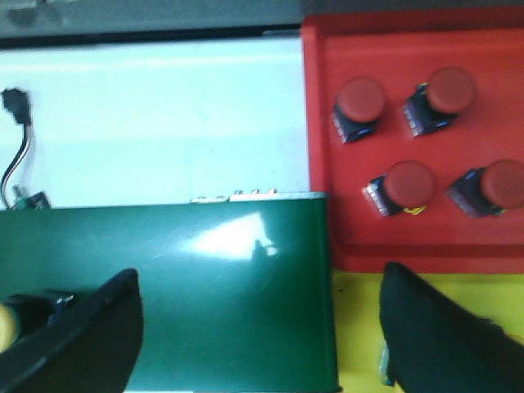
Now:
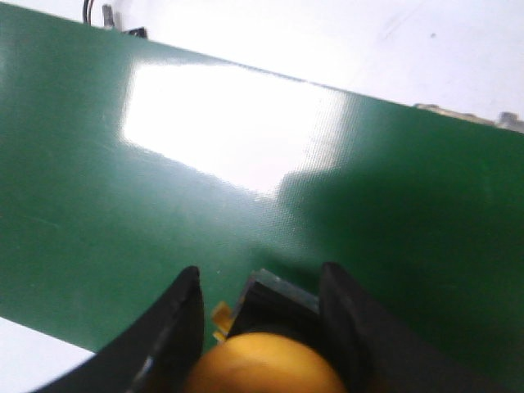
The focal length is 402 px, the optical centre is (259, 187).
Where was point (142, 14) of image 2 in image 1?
[39, 183]
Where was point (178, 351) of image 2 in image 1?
on the gripper
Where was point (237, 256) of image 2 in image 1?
hidden
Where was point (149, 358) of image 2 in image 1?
on the gripper
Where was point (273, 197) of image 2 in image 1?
hidden
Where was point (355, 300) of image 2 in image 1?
on the gripper
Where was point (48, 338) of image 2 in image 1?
out of view
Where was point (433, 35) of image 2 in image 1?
[217, 147]
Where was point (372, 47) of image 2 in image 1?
[186, 163]
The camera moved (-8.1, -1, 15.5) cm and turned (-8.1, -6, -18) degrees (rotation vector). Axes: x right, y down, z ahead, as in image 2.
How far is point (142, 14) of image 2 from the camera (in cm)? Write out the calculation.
Match in image 1: (39, 183)
Lens distortion: small
With the camera's turn undone = (39, 183) rotated by (8.1, 6, 18) degrees = (106, 68)
Shift in y = 68 - 14 = 54 px
Pixels from centre = 68 - 187 = -119 px
Depth = (focal length · move down - pixels from centre · move ahead) / shift = (402 · (-1) - (-119) · 15.5) / 54 = (-402 - (-1844.5)) / 54 = 1442.5 / 54 = 26.7 cm
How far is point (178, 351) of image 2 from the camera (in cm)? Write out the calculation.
Match in image 1: it moves with the camera, so can't triangulate
Depth by eye ≈ 8.5 cm
